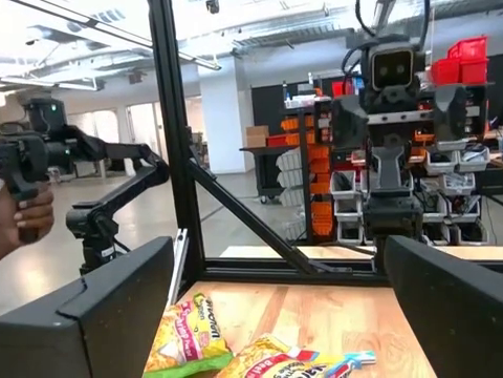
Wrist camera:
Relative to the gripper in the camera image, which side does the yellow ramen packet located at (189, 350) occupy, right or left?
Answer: Left
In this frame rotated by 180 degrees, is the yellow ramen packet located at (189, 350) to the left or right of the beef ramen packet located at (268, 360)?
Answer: Right
